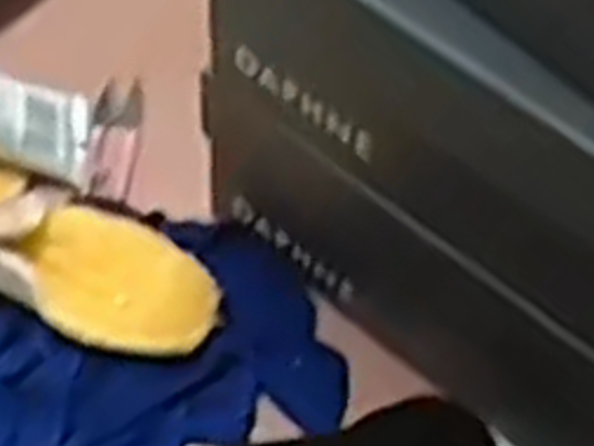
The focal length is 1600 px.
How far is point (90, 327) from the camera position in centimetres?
66.1

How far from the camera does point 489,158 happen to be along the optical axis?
1.824 ft

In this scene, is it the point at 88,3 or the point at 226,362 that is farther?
the point at 88,3

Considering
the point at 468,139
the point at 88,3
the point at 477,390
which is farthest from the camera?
the point at 88,3

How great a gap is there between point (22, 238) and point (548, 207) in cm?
23.6

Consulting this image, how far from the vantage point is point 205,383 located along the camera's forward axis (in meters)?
0.671

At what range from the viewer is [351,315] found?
0.709 meters

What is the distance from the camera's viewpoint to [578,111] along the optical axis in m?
0.531

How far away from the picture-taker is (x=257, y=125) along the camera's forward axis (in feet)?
2.193

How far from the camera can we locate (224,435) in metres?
0.669

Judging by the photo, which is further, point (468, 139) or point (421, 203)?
point (421, 203)

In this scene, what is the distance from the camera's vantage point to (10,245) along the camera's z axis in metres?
0.665

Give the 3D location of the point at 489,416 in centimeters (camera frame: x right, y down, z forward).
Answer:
(8.2, 8.2, 67.7)

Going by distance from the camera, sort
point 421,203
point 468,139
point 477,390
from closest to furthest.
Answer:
1. point 468,139
2. point 421,203
3. point 477,390

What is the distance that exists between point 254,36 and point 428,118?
3.87 inches

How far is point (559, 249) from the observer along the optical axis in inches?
21.94

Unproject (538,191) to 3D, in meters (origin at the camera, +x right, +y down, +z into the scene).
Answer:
(0.082, -0.011, 0.545)

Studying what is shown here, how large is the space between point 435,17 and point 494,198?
6.7 centimetres

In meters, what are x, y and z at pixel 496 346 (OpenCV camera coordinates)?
(0.081, 0.050, 0.644)

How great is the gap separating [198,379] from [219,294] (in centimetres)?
4.0

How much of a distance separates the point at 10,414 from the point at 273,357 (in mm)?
113

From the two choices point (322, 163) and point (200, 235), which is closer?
point (322, 163)

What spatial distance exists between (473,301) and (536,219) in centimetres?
8.7
